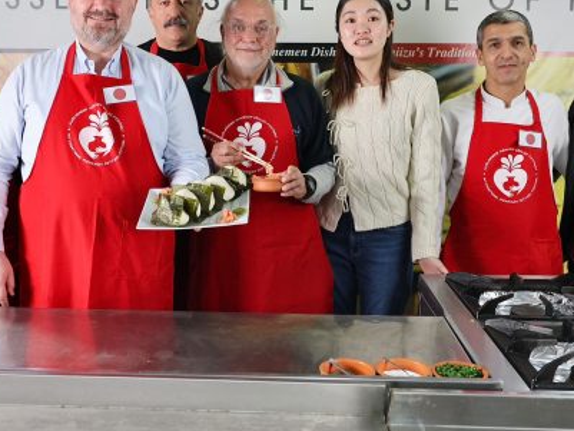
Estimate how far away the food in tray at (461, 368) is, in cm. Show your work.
Edge pixels: (433, 371), (487, 372)
Real size ~ 9.8 cm
Apparent size = sqrt((487 - 433)**2 + (372 - 371)**2) = 54 px
Focal length ~ 810 px
Distance = focal length * real size / apparent size = 810 * 9.8 / 54 = 147.0 cm
